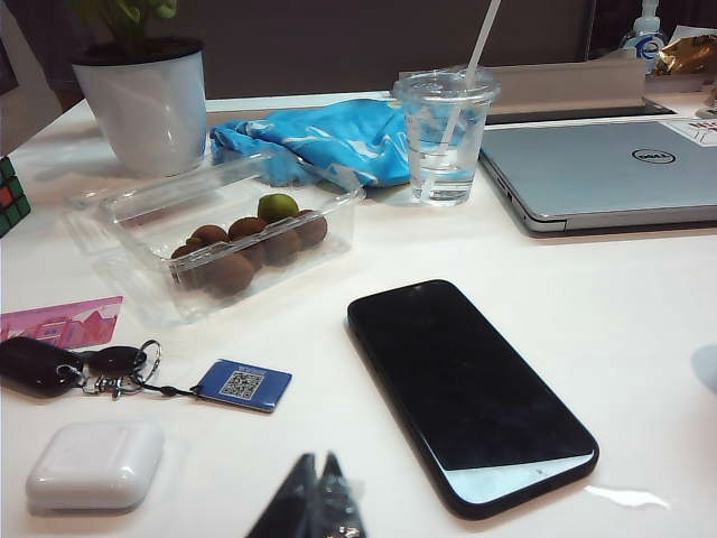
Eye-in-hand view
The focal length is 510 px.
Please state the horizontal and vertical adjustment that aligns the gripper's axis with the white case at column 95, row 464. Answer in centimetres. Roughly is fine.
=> 12 centimetres to the left; 11 centimetres down
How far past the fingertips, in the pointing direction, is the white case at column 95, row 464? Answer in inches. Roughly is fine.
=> 4 inches
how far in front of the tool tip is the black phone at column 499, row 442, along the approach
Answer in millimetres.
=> 116 millimetres
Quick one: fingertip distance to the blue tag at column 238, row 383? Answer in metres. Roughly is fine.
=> 0.21 metres
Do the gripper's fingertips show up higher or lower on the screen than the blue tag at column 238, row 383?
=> lower
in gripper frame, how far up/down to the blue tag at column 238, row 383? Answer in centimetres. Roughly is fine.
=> 12 centimetres down
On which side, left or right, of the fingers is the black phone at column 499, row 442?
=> right
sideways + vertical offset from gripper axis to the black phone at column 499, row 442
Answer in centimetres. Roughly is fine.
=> 7 centimetres to the right; 12 centimetres down
